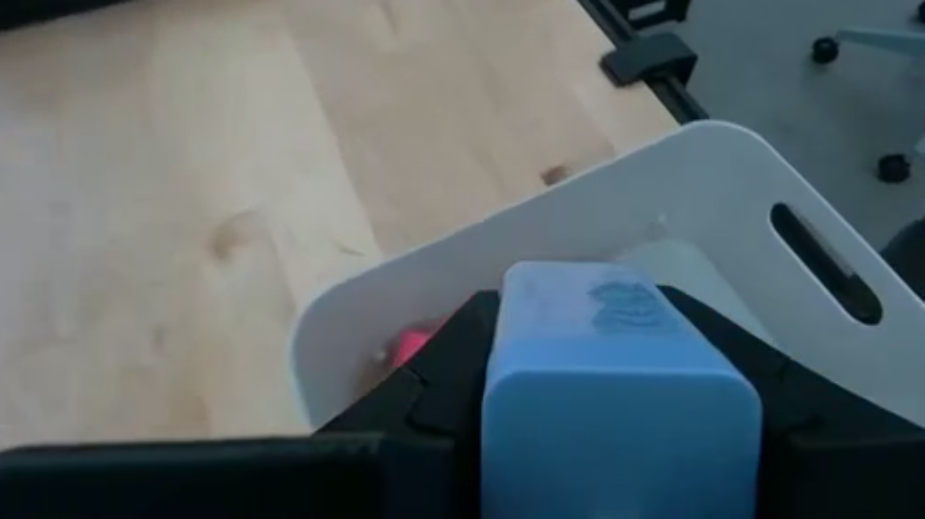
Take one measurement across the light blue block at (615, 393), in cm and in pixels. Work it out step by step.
True size ≈ 2.7 cm
Edges: (484, 393), (757, 393)
Apparent size = 757 - 484 = 273 px
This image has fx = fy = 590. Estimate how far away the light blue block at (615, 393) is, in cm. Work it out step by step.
Depth = focal length × true size / apparent size = 590 × 2.7 / 273 = 5.8 cm
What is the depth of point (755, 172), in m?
0.236
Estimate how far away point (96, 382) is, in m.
0.255
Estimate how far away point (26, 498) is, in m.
0.036
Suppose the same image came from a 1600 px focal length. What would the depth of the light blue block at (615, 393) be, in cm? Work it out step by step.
Depth = focal length × true size / apparent size = 1600 × 2.7 / 273 = 15.8 cm
